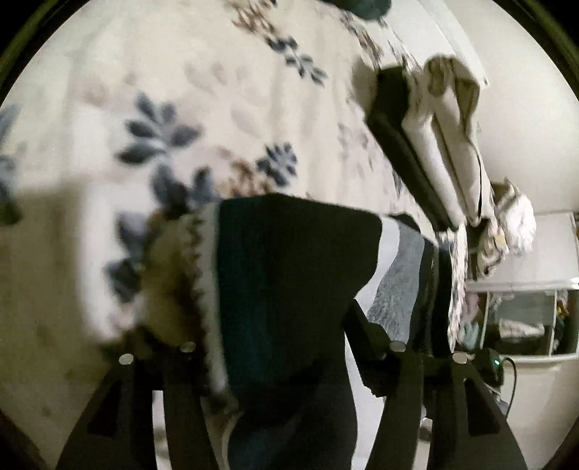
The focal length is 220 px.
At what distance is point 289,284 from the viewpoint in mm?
92

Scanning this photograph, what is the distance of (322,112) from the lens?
0.194 metres

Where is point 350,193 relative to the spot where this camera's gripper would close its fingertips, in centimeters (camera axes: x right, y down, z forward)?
(5.7, -8.7, 7.8)

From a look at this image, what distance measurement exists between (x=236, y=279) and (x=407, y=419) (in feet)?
0.264

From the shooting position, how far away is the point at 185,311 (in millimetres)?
110

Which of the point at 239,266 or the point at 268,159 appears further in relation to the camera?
the point at 268,159

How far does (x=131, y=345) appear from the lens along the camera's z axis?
0.087m

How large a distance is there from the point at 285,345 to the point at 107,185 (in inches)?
4.76

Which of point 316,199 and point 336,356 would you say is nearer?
point 336,356

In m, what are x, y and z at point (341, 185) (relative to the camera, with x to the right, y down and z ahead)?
(0.046, -0.058, 0.200)

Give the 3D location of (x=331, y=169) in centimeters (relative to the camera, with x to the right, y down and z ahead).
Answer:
(3.6, -7.2, 19.4)

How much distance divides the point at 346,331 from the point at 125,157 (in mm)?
150

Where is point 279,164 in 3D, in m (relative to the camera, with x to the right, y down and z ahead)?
(-0.009, -0.062, 0.158)

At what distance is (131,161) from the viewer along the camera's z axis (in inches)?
3.62

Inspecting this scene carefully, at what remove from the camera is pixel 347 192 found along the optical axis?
205 millimetres

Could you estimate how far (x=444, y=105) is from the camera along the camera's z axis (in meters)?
0.189

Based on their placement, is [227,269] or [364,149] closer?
[227,269]

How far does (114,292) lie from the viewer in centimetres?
8.5

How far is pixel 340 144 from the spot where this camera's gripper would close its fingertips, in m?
0.166

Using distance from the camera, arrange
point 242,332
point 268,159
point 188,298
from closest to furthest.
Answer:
point 242,332 < point 188,298 < point 268,159

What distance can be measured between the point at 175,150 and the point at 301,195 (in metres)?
0.098

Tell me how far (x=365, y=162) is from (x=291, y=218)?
0.183m

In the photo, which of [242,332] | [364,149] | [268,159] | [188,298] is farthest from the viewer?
[364,149]

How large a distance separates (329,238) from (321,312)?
1.35 inches

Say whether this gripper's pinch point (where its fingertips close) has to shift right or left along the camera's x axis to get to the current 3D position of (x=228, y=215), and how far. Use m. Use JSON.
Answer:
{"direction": "left", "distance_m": 0.027}

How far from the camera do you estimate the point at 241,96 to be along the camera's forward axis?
0.451 ft

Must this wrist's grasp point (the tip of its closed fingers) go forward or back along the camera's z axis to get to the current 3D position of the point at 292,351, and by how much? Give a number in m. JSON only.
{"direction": "back", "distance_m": 0.040}
